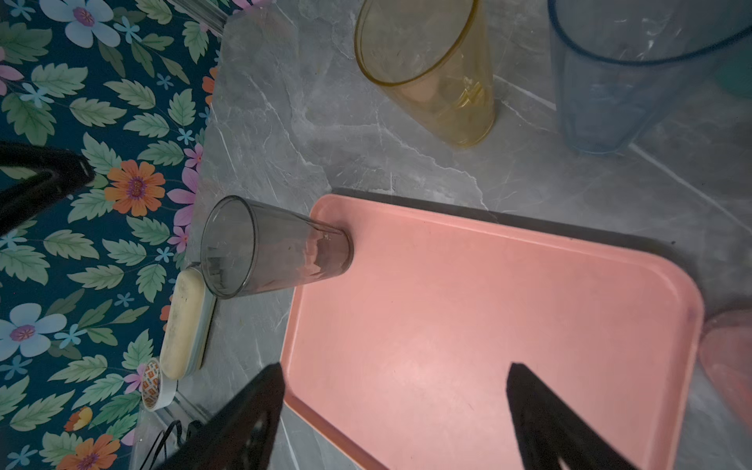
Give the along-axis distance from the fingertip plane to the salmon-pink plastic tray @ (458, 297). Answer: Approx. 14.6 centimeters
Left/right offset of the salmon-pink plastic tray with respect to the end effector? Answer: 6.9 centimeters to the right
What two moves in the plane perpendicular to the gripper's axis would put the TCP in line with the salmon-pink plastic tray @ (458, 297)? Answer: 6.9 centimeters to the right; 8.7 centimeters down
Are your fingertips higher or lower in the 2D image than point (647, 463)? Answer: Higher
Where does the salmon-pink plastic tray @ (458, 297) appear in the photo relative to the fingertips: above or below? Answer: Above
